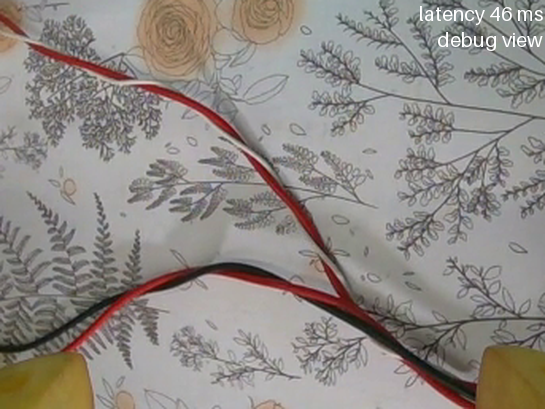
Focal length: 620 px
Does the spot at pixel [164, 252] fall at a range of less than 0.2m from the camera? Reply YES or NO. NO.
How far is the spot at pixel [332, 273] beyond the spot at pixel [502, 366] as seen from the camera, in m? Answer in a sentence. Subtracting the depth of the spot at pixel [502, 366] from that of the spot at pixel [332, 273] gives 0.144m.
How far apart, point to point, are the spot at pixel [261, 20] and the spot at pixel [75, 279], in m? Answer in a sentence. Taking depth into account, the spot at pixel [261, 20] and the spot at pixel [75, 279] are 0.148m apart.
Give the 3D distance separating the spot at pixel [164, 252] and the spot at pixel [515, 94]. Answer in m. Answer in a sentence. The 3D distance between the spot at pixel [164, 252] and the spot at pixel [515, 94] comes to 0.153m.
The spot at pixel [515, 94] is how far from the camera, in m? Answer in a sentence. The range from the camera to the spot at pixel [515, 94] is 0.195m.
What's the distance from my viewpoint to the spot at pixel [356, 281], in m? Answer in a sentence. The camera depth at the spot at pixel [356, 281] is 0.228m.
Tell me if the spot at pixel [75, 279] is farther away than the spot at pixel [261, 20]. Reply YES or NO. YES.
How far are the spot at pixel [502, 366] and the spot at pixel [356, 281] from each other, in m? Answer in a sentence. Between the spot at pixel [502, 366] and the spot at pixel [356, 281], the distance is 0.141m.
